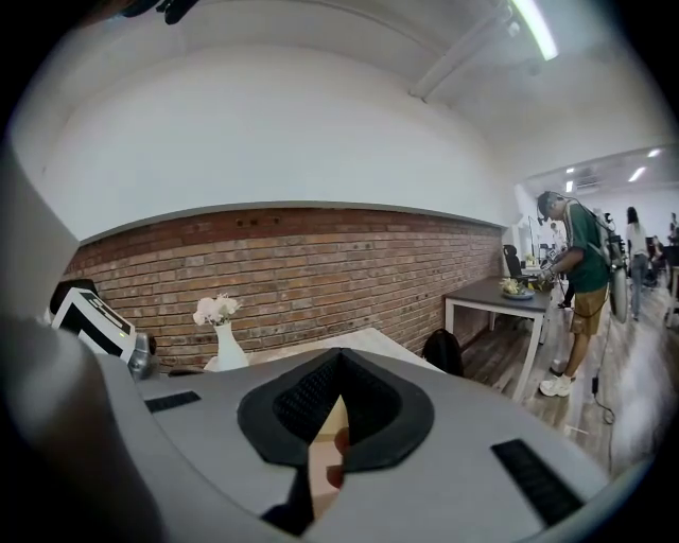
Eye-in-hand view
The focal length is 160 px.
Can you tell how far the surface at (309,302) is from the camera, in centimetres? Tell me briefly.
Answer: The distance from the camera to the surface at (309,302) is 89.3 cm.
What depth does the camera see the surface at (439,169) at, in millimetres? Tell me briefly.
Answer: The distance from the camera to the surface at (439,169) is 1118 mm.
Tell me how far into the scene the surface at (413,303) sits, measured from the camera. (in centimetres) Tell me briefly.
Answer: Looking through the camera, the surface at (413,303) is about 116.0 cm away.
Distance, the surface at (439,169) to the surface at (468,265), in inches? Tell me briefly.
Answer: The 3D distance between the surface at (439,169) and the surface at (468,265) comes to 40.5 in.
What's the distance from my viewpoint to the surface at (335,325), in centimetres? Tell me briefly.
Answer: The z-distance from the camera to the surface at (335,325) is 94.7 cm.
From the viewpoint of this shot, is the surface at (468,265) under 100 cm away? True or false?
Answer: false
